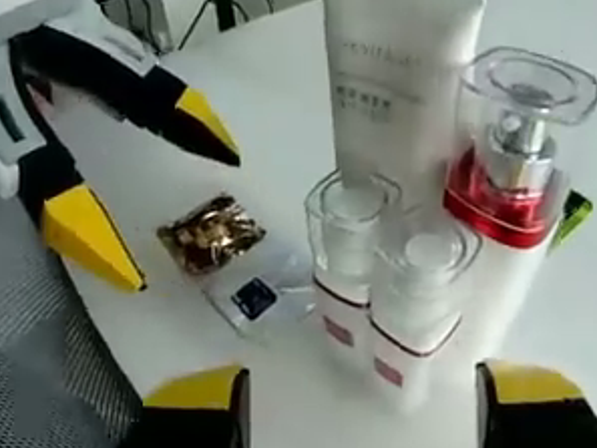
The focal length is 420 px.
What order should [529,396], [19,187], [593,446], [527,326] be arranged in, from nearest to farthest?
1. [593,446]
2. [529,396]
3. [19,187]
4. [527,326]

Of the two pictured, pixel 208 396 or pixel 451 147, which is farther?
pixel 451 147

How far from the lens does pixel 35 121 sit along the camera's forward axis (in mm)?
138

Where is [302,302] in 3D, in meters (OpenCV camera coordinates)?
(0.002, 0.047, 0.252)

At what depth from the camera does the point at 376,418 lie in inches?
7.77

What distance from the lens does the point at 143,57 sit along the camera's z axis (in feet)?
0.604

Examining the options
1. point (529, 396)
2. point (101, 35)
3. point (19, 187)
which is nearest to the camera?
point (529, 396)

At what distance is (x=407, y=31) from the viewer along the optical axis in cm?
11.3

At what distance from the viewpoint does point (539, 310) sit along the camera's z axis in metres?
0.223

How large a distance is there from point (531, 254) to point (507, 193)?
2.4 cm

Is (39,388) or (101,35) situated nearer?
(101,35)

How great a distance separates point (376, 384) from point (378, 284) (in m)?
0.081

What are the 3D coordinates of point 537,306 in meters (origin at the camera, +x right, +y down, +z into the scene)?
(0.142, 0.054, 0.225)

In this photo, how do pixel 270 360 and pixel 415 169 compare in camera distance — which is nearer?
pixel 415 169

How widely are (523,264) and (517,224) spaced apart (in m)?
0.018

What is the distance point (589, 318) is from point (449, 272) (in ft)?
0.551

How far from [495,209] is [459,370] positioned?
0.106m

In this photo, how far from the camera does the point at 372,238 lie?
134 millimetres

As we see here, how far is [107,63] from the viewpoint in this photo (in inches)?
6.89

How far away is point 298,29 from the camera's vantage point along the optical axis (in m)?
0.560

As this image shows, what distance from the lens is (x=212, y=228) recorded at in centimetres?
30.3

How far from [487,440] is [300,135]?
320mm

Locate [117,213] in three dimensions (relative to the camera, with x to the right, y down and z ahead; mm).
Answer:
(-149, -5, 326)
